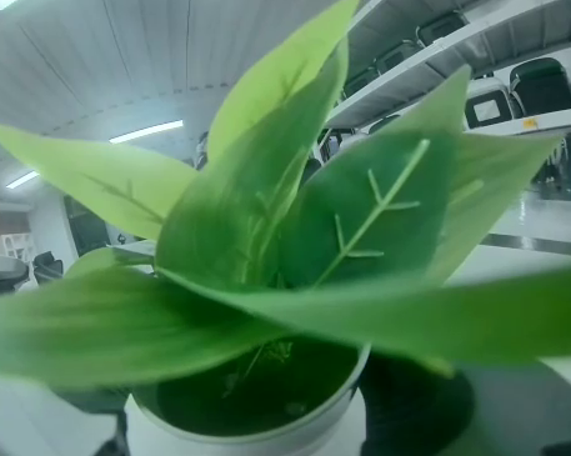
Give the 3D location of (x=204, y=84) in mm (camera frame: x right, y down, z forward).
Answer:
(-1061, -2108, 2176)

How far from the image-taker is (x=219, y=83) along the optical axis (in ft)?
7.534

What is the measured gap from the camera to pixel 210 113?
299.8 centimetres

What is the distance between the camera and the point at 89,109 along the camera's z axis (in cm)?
139.1

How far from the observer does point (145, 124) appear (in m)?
2.406

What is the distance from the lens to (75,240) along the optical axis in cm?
279.2

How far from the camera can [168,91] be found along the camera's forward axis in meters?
1.975

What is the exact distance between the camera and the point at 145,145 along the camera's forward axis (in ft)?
10.115

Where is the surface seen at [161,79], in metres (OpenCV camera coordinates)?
(-1.451, -1.946, 1.700)

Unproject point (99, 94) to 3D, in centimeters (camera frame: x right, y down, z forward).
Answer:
(-213.6, -171.5, 130.3)

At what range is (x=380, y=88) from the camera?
3.041ft

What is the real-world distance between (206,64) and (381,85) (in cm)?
217.6

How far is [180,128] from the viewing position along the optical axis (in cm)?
306.7
